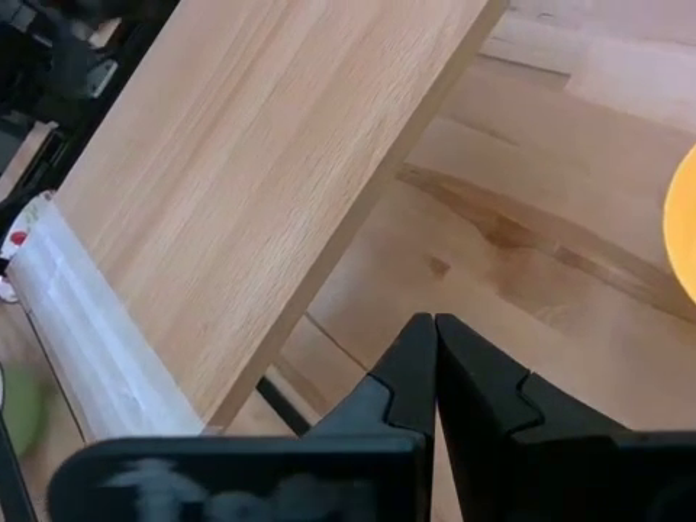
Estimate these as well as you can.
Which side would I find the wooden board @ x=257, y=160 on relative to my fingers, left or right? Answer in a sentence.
Relative to the end effector, the wooden board @ x=257, y=160 falls on the left.
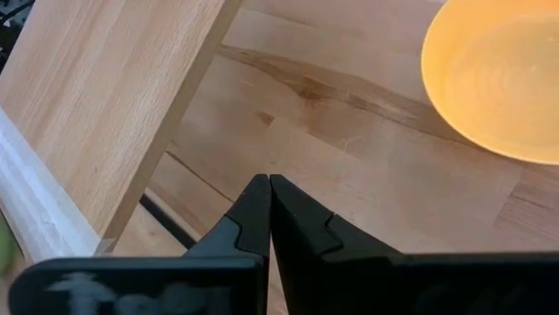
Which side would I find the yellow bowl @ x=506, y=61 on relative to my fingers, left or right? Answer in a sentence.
Relative to the end effector, the yellow bowl @ x=506, y=61 falls on the right.
